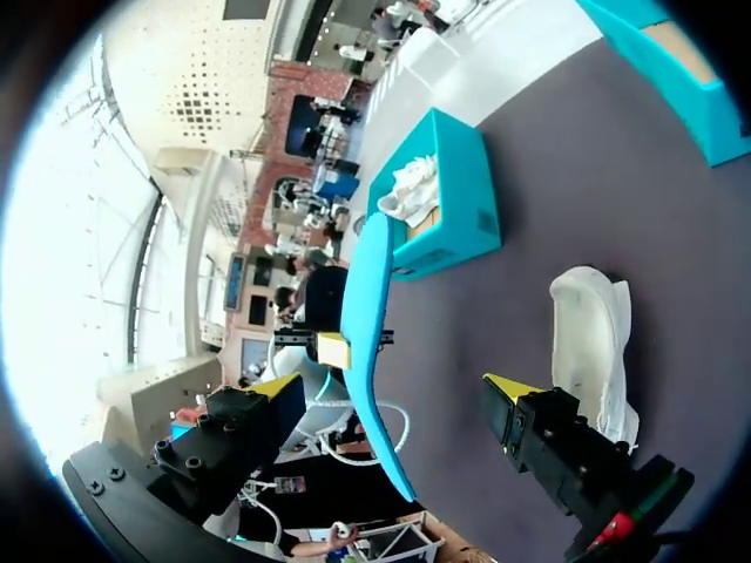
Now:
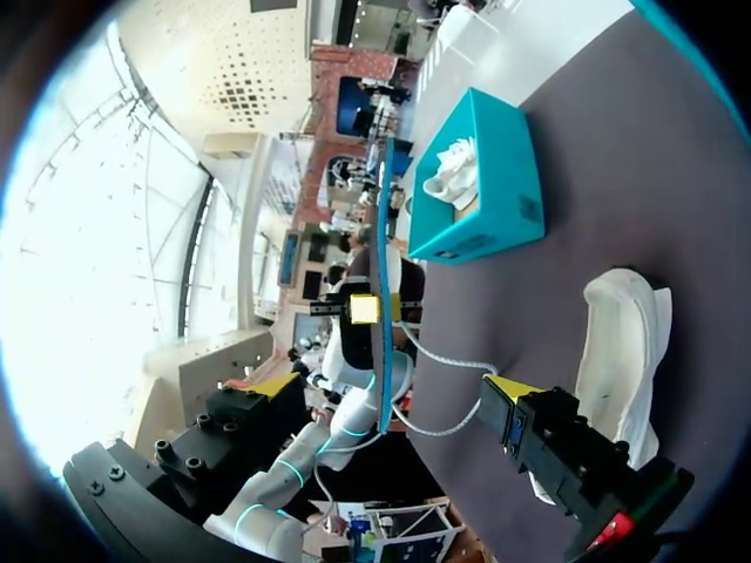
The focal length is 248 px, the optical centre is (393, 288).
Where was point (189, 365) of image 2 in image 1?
[140, 393]
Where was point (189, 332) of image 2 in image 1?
[138, 358]
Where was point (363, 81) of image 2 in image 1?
[315, 101]
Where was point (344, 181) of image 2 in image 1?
[290, 202]
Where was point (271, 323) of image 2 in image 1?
[218, 349]
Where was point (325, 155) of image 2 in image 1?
[272, 175]
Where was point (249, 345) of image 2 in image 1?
[198, 372]
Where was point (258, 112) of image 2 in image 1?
[211, 127]
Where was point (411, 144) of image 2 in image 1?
[358, 166]
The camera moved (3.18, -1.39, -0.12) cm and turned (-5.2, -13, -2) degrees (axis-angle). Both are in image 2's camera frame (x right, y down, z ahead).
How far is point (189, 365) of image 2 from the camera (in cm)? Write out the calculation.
Match in image 1: (140, 393)
Lens distortion: too large to triangulate
Depth: about 440.6 cm
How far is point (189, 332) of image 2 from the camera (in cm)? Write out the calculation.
Match in image 1: (138, 358)
Lens distortion: too large to triangulate
Depth: about 579.3 cm
